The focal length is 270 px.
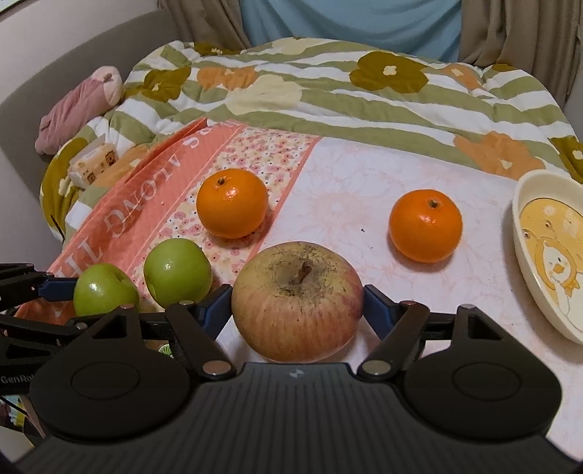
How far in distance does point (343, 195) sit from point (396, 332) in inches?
7.32

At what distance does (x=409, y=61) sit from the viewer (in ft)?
2.415

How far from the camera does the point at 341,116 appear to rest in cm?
66.6

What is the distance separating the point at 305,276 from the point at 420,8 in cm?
144.9

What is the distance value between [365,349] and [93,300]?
0.184 m

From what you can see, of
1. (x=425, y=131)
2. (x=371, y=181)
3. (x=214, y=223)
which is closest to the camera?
(x=214, y=223)

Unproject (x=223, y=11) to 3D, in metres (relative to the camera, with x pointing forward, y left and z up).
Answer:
(1.039, 0.367, 1.102)

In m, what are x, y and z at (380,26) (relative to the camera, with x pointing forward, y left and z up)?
(1.038, -0.426, 0.995)

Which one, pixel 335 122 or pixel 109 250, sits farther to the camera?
pixel 335 122

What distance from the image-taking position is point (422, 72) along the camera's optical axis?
68.3 cm

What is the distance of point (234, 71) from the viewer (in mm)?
869

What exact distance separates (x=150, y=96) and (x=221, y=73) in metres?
0.272

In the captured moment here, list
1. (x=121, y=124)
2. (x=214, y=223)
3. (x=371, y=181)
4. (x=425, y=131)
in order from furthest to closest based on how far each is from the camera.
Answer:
(x=121, y=124) > (x=425, y=131) > (x=371, y=181) > (x=214, y=223)

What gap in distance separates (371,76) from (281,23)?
81.7 cm

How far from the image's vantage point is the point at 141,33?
3.051ft

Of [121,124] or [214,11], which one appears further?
[214,11]

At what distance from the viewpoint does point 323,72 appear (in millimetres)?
816

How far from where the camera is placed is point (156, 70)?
0.904 meters

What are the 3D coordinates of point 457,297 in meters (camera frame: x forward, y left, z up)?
(0.174, -0.122, -0.054)

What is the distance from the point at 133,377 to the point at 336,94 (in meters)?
0.779

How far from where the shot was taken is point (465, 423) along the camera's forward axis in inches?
1.31

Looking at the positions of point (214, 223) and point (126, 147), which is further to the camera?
point (126, 147)

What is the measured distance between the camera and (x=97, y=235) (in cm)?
21.0
